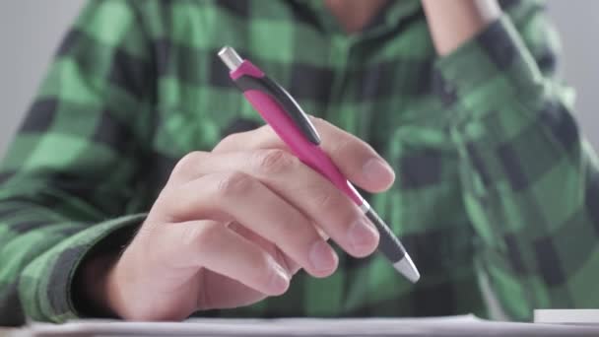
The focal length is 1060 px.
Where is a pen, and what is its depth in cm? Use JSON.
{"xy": [307, 145], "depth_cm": 48.2}
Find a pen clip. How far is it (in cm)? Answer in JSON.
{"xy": [283, 101], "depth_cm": 47.3}
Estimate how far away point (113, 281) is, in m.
0.562
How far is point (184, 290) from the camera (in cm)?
54.7
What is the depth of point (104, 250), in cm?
57.0
